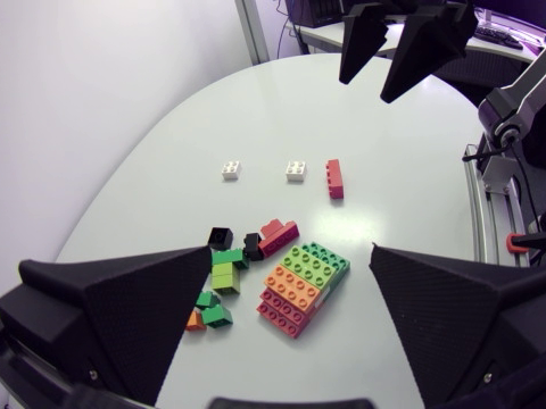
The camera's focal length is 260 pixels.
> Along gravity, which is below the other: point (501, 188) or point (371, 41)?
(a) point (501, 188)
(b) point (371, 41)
a
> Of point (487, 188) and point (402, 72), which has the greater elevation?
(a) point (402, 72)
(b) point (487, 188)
a
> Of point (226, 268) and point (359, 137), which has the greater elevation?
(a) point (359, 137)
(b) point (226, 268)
b
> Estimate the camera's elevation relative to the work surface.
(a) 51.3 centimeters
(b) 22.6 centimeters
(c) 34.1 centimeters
c
